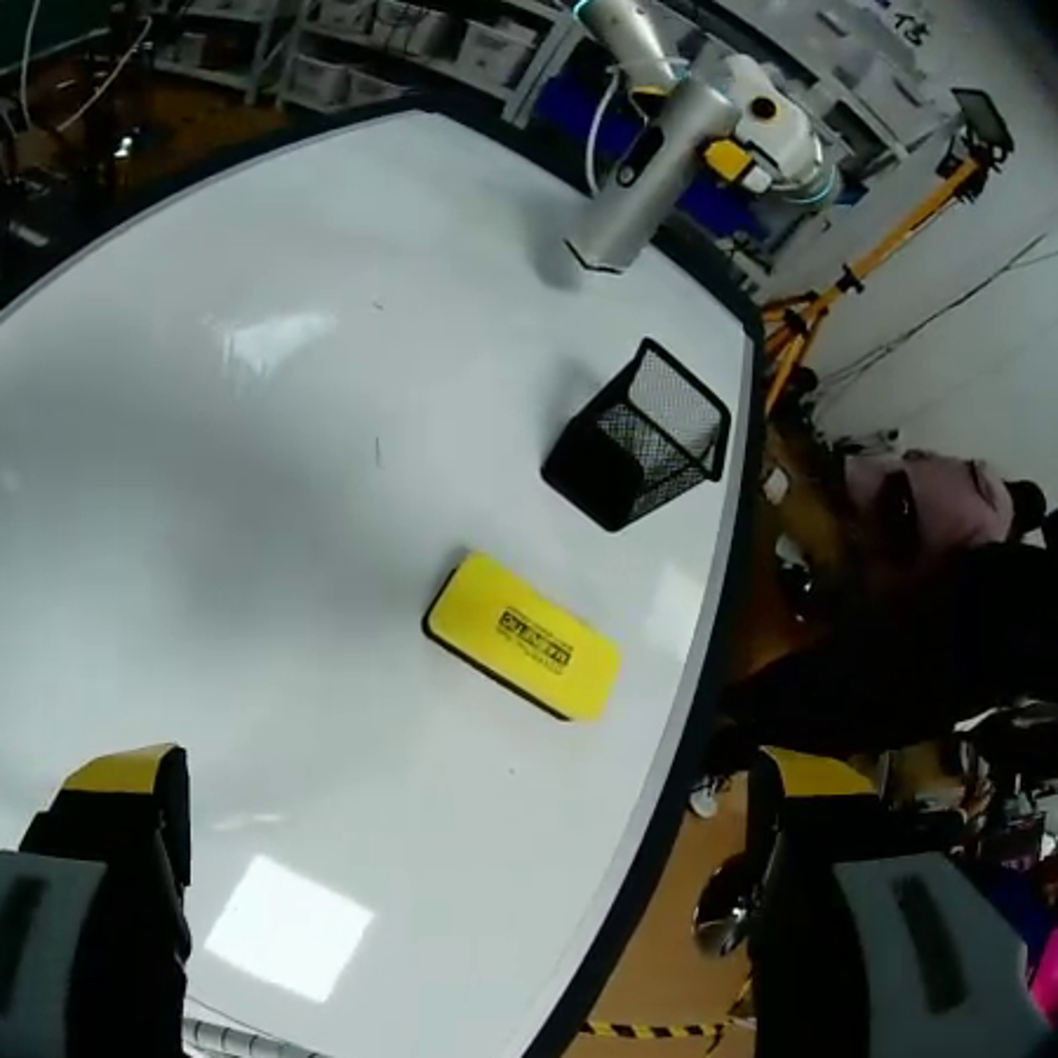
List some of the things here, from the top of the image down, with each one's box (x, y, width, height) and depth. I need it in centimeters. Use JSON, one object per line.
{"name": "black mesh pen holder", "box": [541, 339, 190, 192], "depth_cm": 25.0}
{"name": "yellow whiteboard eraser", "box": [423, 553, 198, 166], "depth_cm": 26.2}

